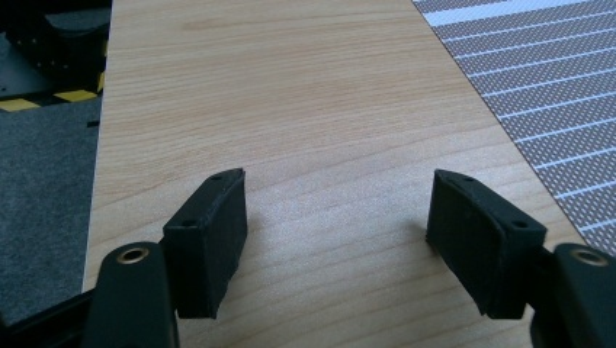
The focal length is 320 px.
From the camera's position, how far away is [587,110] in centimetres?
13.3

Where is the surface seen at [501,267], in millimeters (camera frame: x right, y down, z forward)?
(40, 19, 65)

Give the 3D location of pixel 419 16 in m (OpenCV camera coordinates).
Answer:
(0.059, -0.084, 0.166)

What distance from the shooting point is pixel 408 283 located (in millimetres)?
98

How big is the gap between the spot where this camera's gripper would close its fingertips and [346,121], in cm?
3.5

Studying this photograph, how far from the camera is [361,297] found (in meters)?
0.096

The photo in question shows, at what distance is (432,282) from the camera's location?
0.322 feet

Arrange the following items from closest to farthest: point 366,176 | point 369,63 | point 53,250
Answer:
1. point 366,176
2. point 369,63
3. point 53,250

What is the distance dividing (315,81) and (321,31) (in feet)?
0.119

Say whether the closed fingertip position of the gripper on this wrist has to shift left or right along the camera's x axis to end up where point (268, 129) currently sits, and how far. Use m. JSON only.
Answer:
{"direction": "left", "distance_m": 0.026}

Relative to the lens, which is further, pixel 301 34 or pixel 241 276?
pixel 301 34

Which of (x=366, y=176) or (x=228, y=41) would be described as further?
(x=228, y=41)

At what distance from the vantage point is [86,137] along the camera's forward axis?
858mm

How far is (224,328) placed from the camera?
0.091 meters

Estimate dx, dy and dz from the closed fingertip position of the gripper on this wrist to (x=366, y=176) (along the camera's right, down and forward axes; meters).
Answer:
(0.012, -0.007, 0.003)

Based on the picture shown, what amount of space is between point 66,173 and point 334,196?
933mm

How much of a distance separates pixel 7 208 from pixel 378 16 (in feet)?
3.180

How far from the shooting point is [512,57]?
150 millimetres

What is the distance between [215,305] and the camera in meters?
0.070

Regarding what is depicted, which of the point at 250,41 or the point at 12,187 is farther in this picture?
the point at 12,187

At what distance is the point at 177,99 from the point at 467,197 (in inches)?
4.68

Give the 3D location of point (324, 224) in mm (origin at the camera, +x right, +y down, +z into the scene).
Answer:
(5, 17, 108)

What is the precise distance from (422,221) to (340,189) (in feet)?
0.099

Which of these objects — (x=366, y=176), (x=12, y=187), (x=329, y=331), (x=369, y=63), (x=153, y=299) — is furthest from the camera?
(x=12, y=187)

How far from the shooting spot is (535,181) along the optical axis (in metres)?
0.116

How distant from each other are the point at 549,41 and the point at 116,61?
21.2 cm

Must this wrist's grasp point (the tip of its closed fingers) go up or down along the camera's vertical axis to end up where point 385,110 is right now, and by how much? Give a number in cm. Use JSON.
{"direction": "up", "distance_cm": 3.5}
